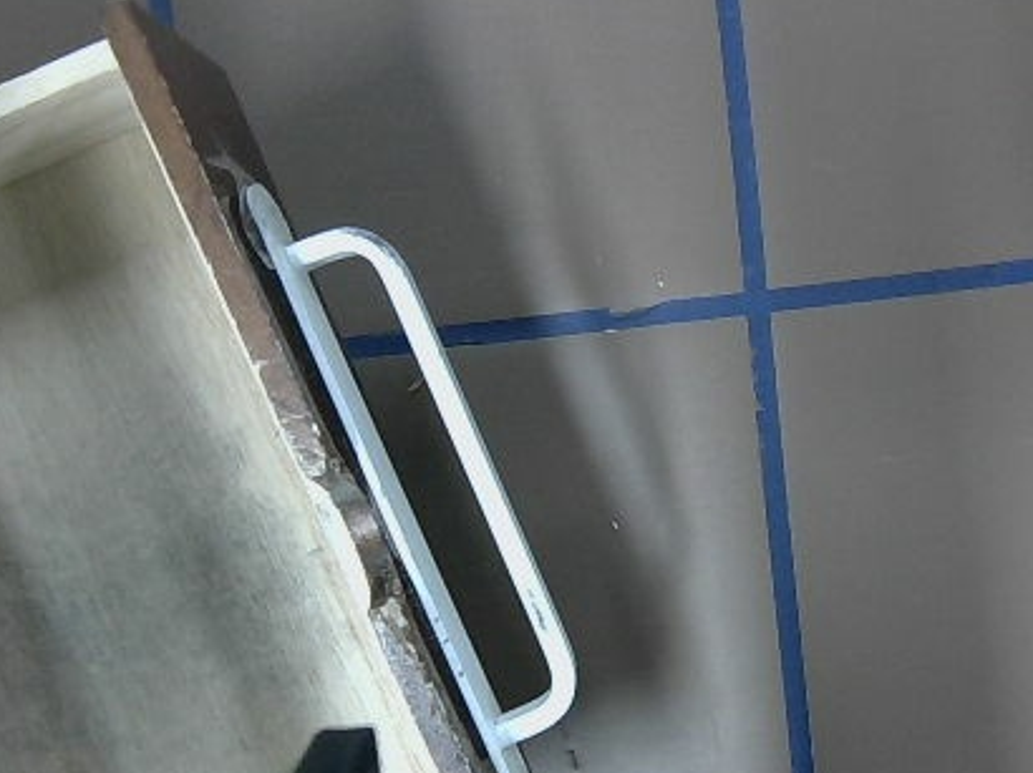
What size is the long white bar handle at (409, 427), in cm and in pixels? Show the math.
True span ≈ 16.4 cm
Endpoints: (324, 231), (541, 730)
Apparent span = √((541 - 324)² + (730 - 231)²) = 544 px
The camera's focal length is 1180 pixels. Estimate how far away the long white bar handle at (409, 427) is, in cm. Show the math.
Distance from the camera = focal length · true span / apparent span = 1180 · 16.4 / 544 = 35.6 cm
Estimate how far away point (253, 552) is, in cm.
40.0
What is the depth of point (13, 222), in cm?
39.0
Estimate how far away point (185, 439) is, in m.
0.397
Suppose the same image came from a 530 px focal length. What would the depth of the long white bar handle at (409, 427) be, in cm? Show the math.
Distance from the camera = focal length · true span / apparent span = 530 · 16.4 / 544 = 16.0 cm
